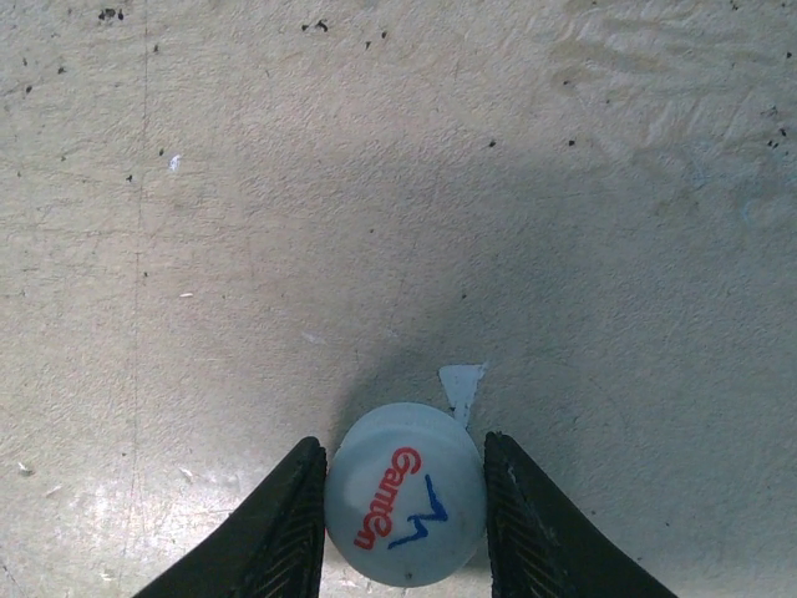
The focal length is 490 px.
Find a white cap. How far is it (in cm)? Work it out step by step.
Pixel: (405, 495)
Endpoints: (325, 494), (485, 494)
Size in pixels = 485 − 325 = 160 px
True size ≈ 2.9 cm
Distance from the camera = focal length × true size / size in pixels = 490 × 2.9 / 160 = 8.9 cm
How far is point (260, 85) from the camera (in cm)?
10.0
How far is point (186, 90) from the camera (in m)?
0.101
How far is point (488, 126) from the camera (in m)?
0.097
